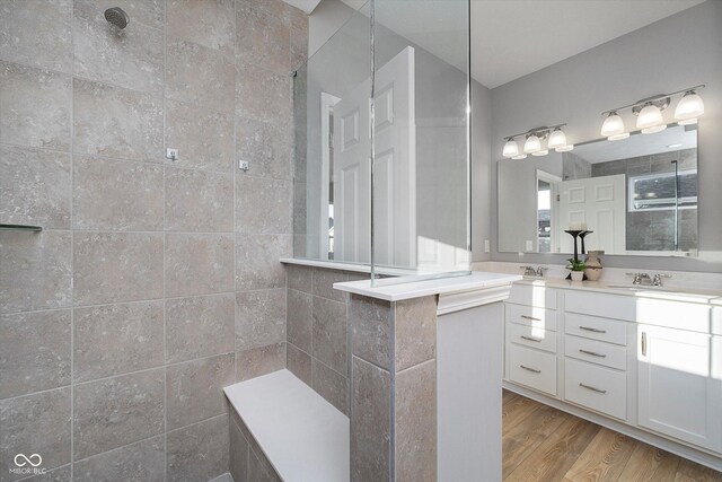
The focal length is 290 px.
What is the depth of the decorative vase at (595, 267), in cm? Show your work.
Endpoints: (594, 250), (593, 281)
Actual size ≈ 24.1 cm
Size in the image = √((594 - 593)² + (281 - 250)²) = 31 px
Distance = focal length · actual size / size in the image = 290 · 24.1 / 31 = 225.5 cm
